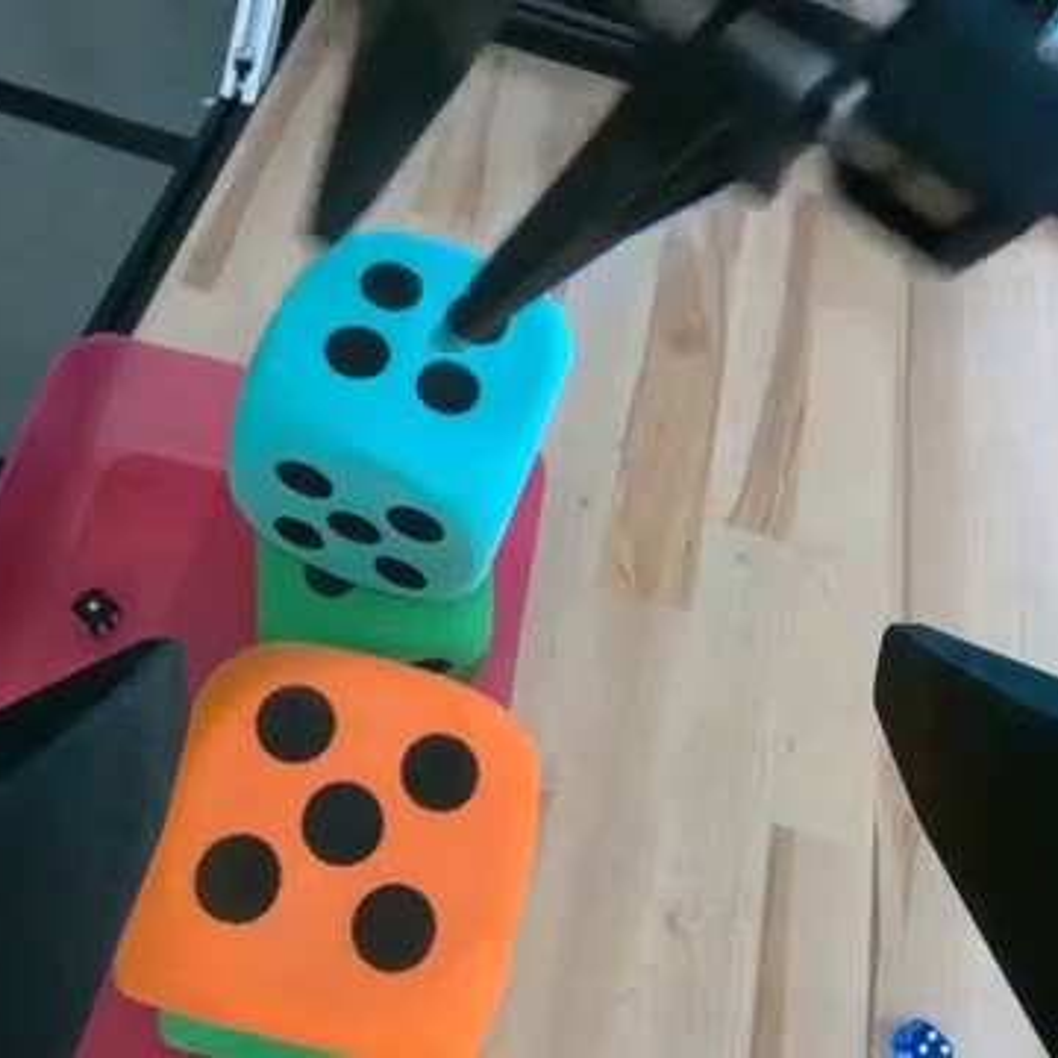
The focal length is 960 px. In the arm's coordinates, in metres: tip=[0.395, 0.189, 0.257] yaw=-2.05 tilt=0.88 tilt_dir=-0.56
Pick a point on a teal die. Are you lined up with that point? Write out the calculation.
Teal die: pixel (395, 412)
Where the gripper would land if it went straight down: (466, 858)
Error right in the image: about -0.019 m
Error up in the image: about 0.108 m
Image right, in the arm's axes = (cos(yaw), sin(yaw)) = (cos(-2.05), sin(-2.05)) = (-0.461, -0.887)
Image up, in the arm's axes = (-sin(yaw), cos(yaw)) = (0.887, -0.461)
Move = error right * image right + error up * image up = -0.019 * (-0.461, -0.887) + 0.108 * (0.887, -0.461) = (0.105, -0.033) m
Target = tip + move = (0.395, 0.189) + (0.105, -0.033) = (0.500, 0.156) m
Length of the move = sqrt(0.105^2 + (-0.033)^2) = 0.110 m
Lined up (within 0.02 m)? 0.110 >= 0.02, so no
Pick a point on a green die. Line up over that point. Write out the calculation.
Green die: pixel (324, 612)
Where the gripper would land if it went straight down: (466, 858)
Error right in the image: about -0.037 m
Error up in the image: about 0.089 m
Image right, in the arm's axes = (cos(yaw), sin(yaw)) = (cos(-2.05), sin(-2.05)) = (-0.461, -0.887)
Image up, in the arm's axes = (-sin(yaw), cos(yaw)) = (0.887, -0.461)
Move = error right * image right + error up * image up = -0.037 * (-0.461, -0.887) + 0.089 * (0.887, -0.461) = (0.096, -0.008) m
Target = tip + move = (0.395, 0.189) + (0.096, -0.008) = (0.491, 0.181) m
Length of the move = sqrt(0.096^2 + (-0.008)^2) = 0.096 m
Already lined up (within 0.02 m)? 0.096 >= 0.02, so no
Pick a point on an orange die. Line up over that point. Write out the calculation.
Orange die: pixel (336, 883)
Where the gripper would land if it went straight down: (466, 858)
Error right in the image: about -0.026 m
Error up in the image: about -0.006 m
Image right, in the arm's axes = (cos(yaw), sin(yaw)) = (cos(-2.05), sin(-2.05)) = (-0.461, -0.887)
Image up, in the arm's axes = (-sin(yaw), cos(yaw)) = (0.887, -0.461)
Move = error right * image right + error up * image up = -0.026 * (-0.461, -0.887) + (-0.006) * (0.887, -0.461) = (0.007, 0.026) m
Target = tip + move = (0.395, 0.189) + (0.007, 0.026) = (0.402, 0.215) m
Length of the move = sqrt(0.007^2 + 0.026^2) = 0.027 m
Already lined up (within 0.02 m)? 0.027 >= 0.02, so no
